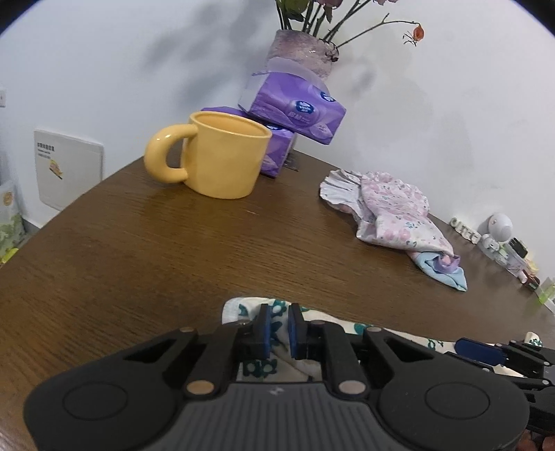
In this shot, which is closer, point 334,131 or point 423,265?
point 423,265

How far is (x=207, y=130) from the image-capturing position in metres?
0.229

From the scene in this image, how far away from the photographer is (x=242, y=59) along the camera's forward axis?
0.455 metres

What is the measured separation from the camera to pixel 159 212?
8.84 inches

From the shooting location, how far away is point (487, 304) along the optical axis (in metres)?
0.332

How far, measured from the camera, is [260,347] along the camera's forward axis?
3.70 inches

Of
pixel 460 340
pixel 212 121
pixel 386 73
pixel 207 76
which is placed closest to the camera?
pixel 460 340

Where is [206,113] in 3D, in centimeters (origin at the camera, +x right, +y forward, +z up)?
(-8.6, 27.2, 16.6)

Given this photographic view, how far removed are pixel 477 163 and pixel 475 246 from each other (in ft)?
0.764

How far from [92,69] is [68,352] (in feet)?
2.605

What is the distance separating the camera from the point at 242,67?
46.6 centimetres

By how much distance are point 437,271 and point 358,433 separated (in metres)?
0.351

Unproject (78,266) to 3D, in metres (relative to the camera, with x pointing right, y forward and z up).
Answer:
(-0.144, 0.146, -0.011)

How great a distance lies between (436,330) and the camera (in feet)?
0.756

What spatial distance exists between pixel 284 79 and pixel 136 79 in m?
0.469

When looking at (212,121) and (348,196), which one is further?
(348,196)

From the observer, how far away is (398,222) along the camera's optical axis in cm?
30.5

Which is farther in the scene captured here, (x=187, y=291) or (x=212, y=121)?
(x=212, y=121)

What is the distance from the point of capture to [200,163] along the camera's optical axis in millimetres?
250

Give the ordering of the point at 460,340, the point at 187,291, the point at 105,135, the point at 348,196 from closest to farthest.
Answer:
1. the point at 187,291
2. the point at 460,340
3. the point at 348,196
4. the point at 105,135

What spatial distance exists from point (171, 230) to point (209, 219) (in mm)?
43

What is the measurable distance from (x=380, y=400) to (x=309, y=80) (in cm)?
39.3

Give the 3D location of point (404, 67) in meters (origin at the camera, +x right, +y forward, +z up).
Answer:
(0.284, 0.414, 0.410)
